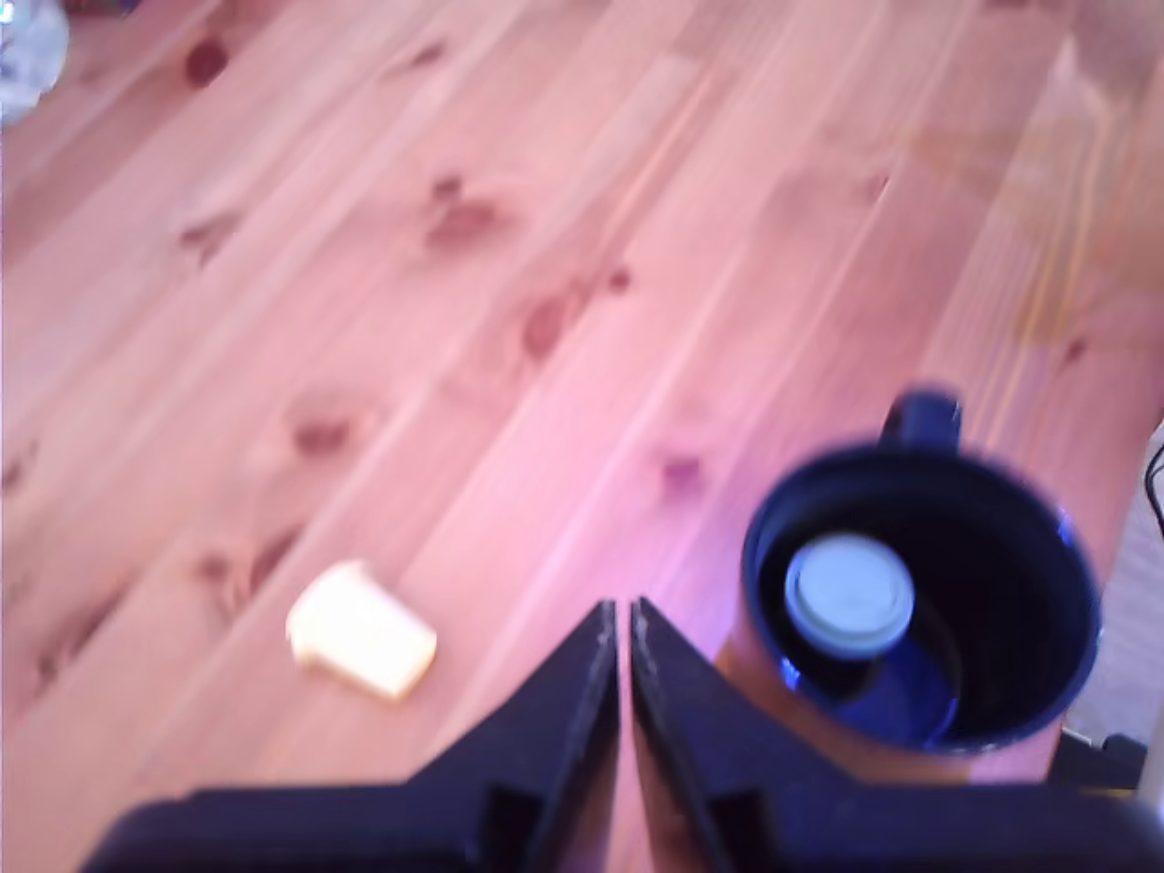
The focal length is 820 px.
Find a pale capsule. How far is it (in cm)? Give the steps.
Position in the image: (848, 593)
Edge pixels: (787, 576), (909, 617)
Span in pixels = sqrt((909 - 787)^2 + (617 - 576)^2) = 129 px
Actual span: about 3.6 cm
Distance = focal length * actual span / span in pixels = 820 * 3.6 / 129 = 22.9 cm
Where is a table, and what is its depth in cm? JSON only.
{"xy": [548, 219], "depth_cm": 39.5}
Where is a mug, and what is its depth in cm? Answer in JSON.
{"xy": [1046, 544], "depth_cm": 20.7}
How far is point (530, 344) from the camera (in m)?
0.361
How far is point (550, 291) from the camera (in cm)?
37.3
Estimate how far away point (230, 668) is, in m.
0.304
